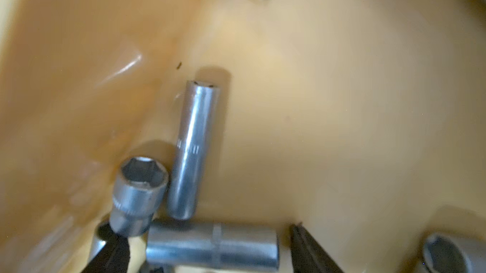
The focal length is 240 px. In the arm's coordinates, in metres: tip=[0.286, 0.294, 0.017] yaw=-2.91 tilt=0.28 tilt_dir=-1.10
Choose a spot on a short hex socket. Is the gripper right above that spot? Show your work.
Short hex socket: at (139, 196)
Going straight down, the gripper lands at: (216, 244)
Offset right in the picture ≈ -0.026 m
Offset up in the picture ≈ 0.024 m
Picture right, in the arm's axes = (cos(yaw), sin(yaw)) = (cos(-2.91), sin(-2.91)) = (-0.973, -0.230)
Picture up, in the arm's axes = (-sin(yaw), cos(yaw)) = (0.230, -0.973)
Move = offset right × picture right + offset up × picture up = -0.026 × (-0.973, -0.230) + 0.024 × (0.230, -0.973) = (0.031, -0.017) m
Goal = tip + move = (0.286, 0.294) + (0.031, -0.017) = (0.317, 0.277) m
Distance to move = √(0.031² + (-0.017)²) = 0.035 m
Lined up (within 0.02 m)? 0.035 ≥ 0.02, so no
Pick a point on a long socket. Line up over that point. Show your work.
Long socket: at (212, 246)
Going straight down, the gripper lands at: (216, 244)
Offset right in the picture ≈ -0.001 m
Offset up in the picture ≈ 0.004 m
Picture right, in the arm's axes = (cos(yaw), sin(yaw)) = (cos(-2.91), sin(-2.91)) = (-0.973, -0.230)
Picture up, in the arm's axes = (-sin(yaw), cos(yaw)) = (0.230, -0.973)
Move = offset right × picture right + offset up × picture up = -0.001 × (-0.973, -0.230) + 0.004 × (0.230, -0.973) = (0.002, -0.004) m
Goal = tip + move = (0.286, 0.294) + (0.002, -0.004) = (0.288, 0.290) m
Distance to move = √(0.002² + (-0.004)²) = 0.004 m
Lined up already (within 0.02 m)? 0.004 < 0.02, so yes
